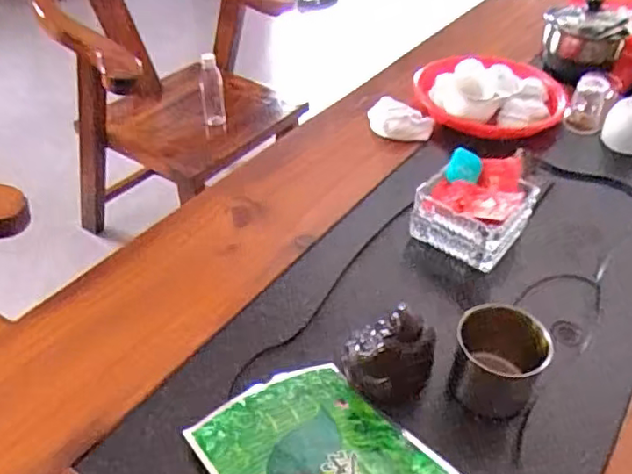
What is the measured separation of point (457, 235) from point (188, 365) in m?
0.364

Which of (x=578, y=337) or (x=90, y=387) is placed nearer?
(x=90, y=387)

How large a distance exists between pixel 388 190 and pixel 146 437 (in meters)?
0.488

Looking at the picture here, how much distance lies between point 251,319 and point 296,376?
0.110m

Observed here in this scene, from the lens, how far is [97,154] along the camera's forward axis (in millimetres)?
1657

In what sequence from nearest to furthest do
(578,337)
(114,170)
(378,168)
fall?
(578,337), (378,168), (114,170)

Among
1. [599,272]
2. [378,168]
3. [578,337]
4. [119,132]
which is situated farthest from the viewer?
[119,132]

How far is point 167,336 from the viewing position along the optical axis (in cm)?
68.6

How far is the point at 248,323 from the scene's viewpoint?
69.8 centimetres

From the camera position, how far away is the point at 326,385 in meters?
0.617

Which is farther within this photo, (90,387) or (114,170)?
(114,170)

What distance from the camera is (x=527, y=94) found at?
1057 mm

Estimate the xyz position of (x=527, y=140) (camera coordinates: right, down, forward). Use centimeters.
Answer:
(35.4, -16.2, 102.3)

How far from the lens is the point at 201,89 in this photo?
1672 mm

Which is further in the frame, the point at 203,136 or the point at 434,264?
the point at 203,136

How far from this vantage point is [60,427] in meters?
0.593

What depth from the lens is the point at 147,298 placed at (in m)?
0.724

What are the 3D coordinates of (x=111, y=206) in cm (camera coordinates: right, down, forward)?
(-60.7, -9.0, 182.1)

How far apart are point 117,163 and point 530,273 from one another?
1.237 meters

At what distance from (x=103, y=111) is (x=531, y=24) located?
106.0 centimetres

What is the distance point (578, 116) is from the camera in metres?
1.029

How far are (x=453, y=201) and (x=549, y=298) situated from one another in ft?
0.545

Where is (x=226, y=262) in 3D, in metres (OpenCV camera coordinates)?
(-0.113, 0.033, 0.772)
